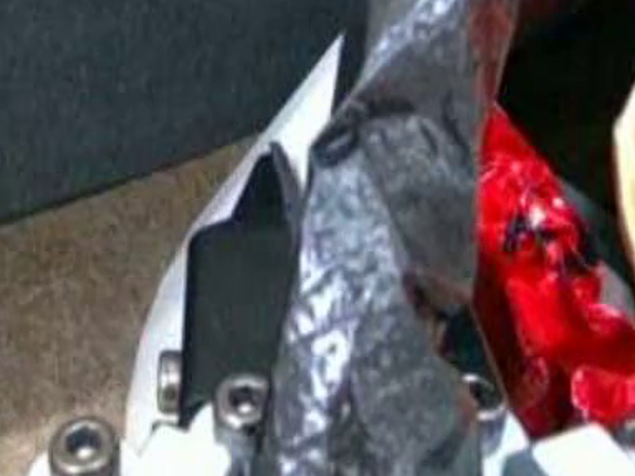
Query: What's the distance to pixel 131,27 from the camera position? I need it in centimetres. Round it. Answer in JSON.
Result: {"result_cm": 21}
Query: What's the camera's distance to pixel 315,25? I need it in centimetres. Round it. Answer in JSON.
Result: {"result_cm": 25}
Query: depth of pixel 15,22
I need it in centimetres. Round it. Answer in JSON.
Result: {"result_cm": 19}
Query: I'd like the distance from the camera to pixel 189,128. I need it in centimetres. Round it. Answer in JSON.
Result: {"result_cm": 25}
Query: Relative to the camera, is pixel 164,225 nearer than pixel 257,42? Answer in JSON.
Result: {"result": false}
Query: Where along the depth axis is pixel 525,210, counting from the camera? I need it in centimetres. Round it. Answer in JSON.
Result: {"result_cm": 16}
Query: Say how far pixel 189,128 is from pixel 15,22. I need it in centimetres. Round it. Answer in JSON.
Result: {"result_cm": 7}
